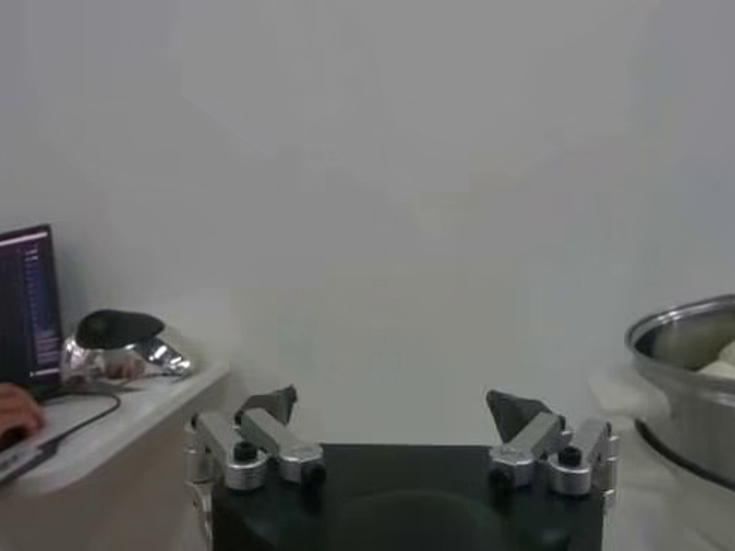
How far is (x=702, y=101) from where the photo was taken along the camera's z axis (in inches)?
23.58

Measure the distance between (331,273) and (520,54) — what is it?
378mm

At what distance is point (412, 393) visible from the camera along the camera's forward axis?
688 millimetres

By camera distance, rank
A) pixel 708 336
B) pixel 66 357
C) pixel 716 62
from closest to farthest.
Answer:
pixel 708 336, pixel 716 62, pixel 66 357

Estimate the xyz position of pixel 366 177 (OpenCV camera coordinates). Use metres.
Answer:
(-0.002, -0.133, 0.671)

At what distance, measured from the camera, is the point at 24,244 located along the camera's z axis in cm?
73.5

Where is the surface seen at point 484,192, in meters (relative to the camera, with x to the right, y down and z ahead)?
(0.155, -0.110, 0.649)

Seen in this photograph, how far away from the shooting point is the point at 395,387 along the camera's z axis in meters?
0.691

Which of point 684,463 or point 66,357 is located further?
point 66,357

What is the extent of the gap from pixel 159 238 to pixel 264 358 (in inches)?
9.20

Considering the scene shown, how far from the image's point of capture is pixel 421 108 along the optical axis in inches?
25.66

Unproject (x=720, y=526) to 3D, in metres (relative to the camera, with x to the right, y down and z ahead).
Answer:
(0.236, 0.167, 0.321)

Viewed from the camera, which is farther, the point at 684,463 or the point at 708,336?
the point at 708,336

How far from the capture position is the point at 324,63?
2.185 feet

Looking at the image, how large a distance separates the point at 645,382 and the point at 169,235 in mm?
629

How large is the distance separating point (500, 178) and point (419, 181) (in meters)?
0.106

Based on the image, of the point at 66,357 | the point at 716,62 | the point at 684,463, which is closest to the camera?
the point at 684,463

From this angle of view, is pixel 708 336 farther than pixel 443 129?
No

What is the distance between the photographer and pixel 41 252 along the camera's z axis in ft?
2.398

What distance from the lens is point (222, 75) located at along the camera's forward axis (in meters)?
0.690

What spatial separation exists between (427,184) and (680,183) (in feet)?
1.046

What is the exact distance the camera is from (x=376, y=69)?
25.83 inches

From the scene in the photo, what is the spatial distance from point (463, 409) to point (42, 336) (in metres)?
0.623
